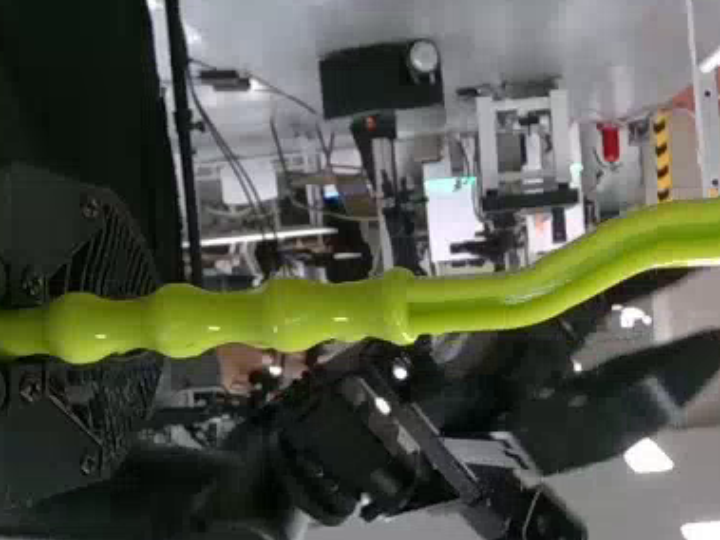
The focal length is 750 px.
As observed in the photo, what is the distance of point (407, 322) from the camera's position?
143mm

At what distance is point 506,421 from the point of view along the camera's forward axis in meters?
0.34

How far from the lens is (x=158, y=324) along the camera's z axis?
14.3 centimetres

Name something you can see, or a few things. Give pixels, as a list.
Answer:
- handle (548, 282)

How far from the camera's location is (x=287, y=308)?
145 millimetres

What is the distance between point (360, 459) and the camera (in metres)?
0.37
